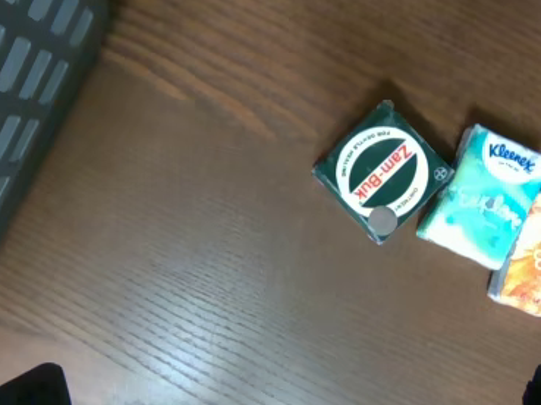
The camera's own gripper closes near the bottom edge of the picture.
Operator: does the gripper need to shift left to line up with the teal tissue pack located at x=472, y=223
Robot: nope
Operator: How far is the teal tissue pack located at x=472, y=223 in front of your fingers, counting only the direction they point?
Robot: 0.182m
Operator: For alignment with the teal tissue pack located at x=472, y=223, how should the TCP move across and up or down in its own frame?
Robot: 0.107m to the right / 0.051m down
